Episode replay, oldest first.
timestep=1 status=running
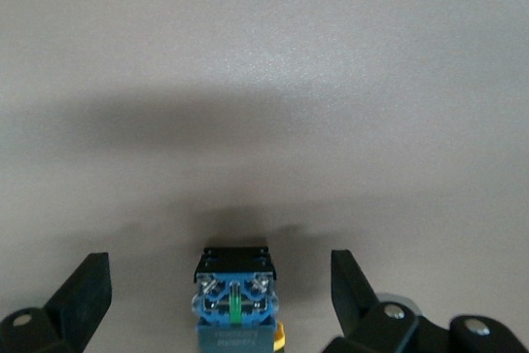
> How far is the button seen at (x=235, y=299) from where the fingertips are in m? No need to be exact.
0.02
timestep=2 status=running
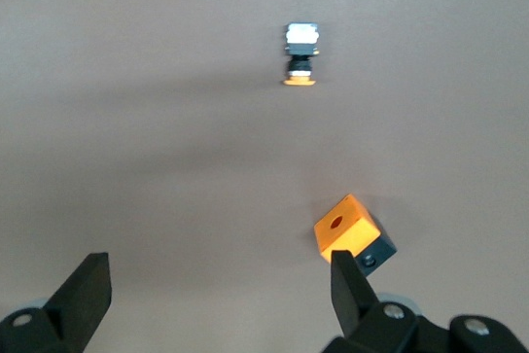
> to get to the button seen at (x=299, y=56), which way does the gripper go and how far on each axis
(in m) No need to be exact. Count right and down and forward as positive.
+0.08, -0.10, +0.33
